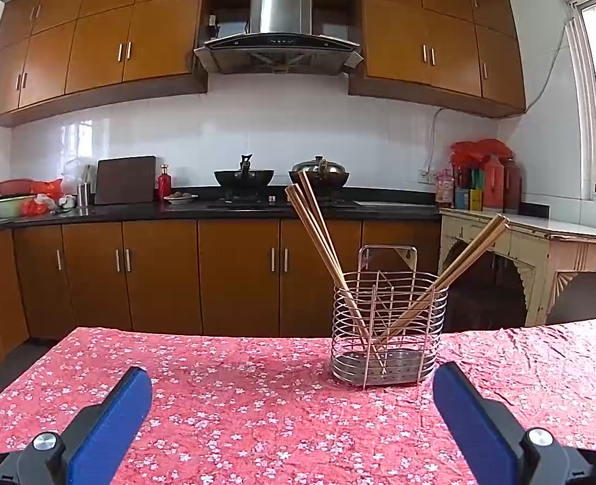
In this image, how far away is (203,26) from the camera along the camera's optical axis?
5.320 feet

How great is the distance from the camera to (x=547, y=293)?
794 mm

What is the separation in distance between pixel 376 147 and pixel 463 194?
0.620 metres

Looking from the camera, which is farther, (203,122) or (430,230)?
(203,122)

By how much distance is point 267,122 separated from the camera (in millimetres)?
1964

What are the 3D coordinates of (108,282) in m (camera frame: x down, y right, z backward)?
(0.181, -0.932, -1.477)

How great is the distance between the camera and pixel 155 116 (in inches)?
74.92

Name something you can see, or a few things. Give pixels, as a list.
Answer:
- wire utensil basket (387, 337)

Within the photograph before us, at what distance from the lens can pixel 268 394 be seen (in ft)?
1.223

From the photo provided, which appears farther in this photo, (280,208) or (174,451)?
(280,208)

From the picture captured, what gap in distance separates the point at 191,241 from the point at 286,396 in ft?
3.994

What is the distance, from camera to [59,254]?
4.687 ft

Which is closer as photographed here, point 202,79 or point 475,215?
point 475,215

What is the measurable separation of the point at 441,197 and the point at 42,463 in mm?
2220

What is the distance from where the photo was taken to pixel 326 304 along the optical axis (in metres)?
1.584

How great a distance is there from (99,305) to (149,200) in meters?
0.700

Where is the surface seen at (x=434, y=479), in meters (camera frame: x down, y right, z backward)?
(0.208, 0.124, -0.230)

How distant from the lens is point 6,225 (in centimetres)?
134.2
